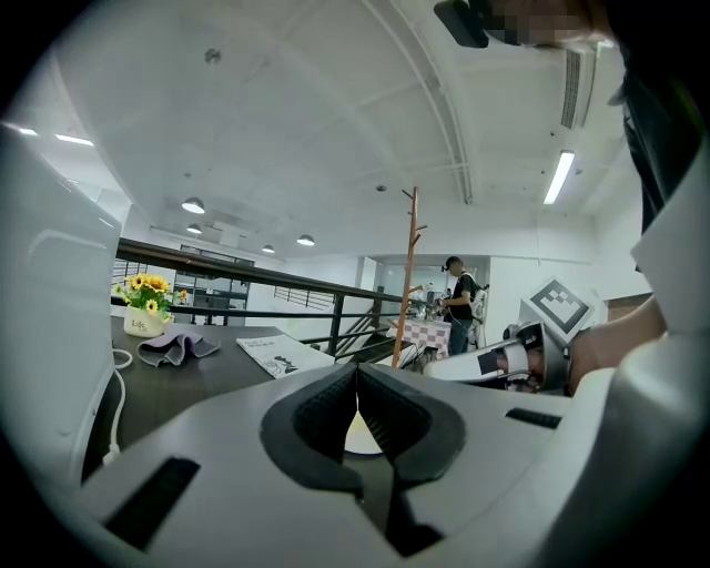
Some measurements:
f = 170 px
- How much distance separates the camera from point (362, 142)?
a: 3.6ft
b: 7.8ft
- b
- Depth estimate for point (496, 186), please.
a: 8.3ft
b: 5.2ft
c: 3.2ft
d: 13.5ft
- a
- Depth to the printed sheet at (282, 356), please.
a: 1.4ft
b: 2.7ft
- a
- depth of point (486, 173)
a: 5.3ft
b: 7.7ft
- b
